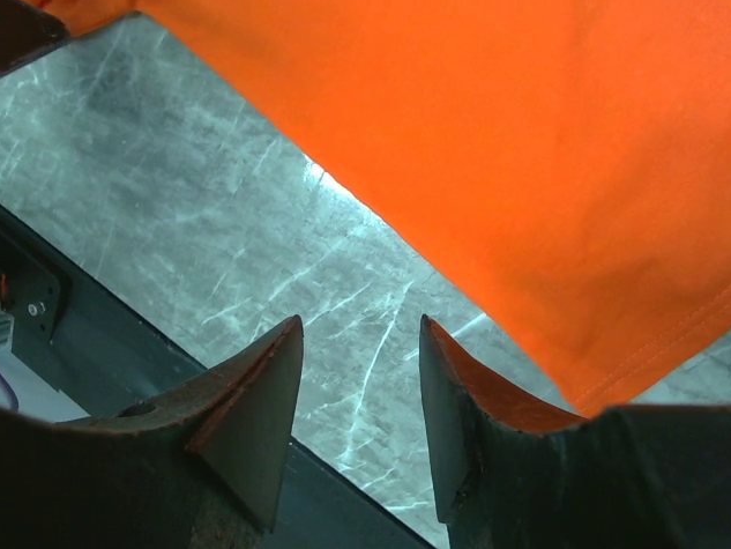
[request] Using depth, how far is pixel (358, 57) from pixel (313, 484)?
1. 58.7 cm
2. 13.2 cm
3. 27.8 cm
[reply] 3
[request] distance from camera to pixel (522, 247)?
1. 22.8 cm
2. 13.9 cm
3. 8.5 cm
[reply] 1
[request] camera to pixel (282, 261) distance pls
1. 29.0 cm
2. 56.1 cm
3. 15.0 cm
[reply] 1
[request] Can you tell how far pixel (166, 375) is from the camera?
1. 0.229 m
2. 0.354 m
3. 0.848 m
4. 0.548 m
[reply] 2
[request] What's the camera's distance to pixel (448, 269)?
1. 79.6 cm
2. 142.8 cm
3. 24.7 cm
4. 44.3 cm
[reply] 3
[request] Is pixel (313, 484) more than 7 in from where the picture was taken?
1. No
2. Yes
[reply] 2
